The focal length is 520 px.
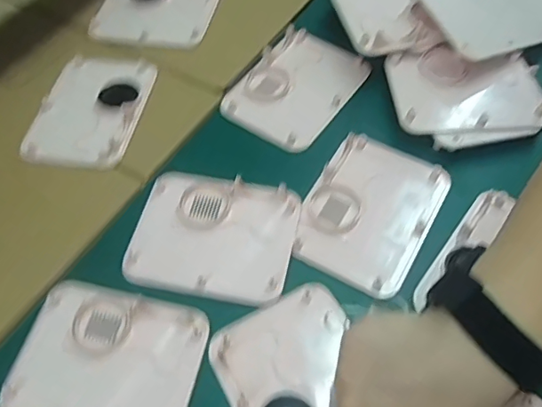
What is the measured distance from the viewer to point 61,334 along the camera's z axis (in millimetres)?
369

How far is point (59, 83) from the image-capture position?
19.55 inches

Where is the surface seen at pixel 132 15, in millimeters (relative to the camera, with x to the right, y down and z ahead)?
(-147, -200, 548)

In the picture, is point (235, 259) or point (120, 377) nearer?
point (120, 377)

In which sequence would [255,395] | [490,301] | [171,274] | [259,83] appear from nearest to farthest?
[490,301] → [255,395] → [171,274] → [259,83]

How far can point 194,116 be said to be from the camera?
47.3 centimetres

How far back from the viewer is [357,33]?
0.463 m

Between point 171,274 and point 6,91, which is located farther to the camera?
point 6,91

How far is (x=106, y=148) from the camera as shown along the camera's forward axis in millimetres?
441

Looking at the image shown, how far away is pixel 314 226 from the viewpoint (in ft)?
1.336

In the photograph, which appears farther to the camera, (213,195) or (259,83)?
(259,83)

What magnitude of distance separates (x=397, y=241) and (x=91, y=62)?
13.35 inches

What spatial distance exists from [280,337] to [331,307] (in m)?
0.043

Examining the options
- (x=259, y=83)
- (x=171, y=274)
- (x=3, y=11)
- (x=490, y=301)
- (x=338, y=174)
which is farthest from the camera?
(x=3, y=11)

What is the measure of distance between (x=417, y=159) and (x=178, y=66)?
248 mm

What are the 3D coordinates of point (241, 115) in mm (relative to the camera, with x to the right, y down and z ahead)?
(-27, -80, 473)

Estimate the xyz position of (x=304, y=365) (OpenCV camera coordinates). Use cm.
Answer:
(2.3, 11.1, 35.4)

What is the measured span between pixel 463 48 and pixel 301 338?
277 mm

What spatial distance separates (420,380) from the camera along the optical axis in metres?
0.264

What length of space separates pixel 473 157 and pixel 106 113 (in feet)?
1.071

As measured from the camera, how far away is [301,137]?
45.9cm

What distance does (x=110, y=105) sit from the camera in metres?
0.474
